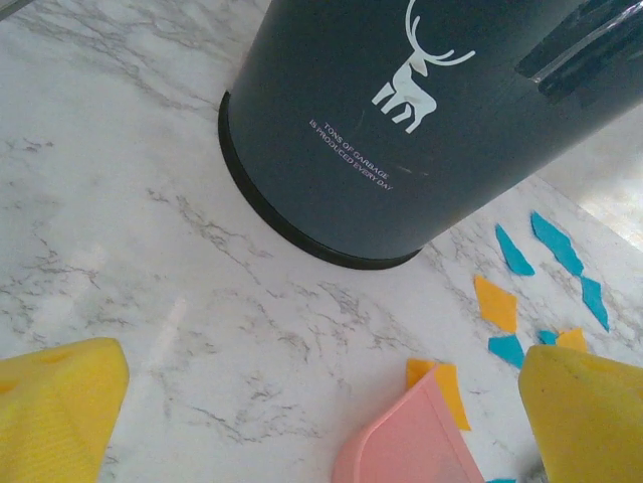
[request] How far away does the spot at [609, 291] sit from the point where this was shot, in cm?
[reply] 52.6 cm
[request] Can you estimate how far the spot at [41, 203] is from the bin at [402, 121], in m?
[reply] 0.215 m
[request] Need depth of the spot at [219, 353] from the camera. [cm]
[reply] 24.5 cm
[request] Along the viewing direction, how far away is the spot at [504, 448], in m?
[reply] 0.321 m
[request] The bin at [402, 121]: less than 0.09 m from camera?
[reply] no
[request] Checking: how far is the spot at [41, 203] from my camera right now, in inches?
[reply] 9.2 in
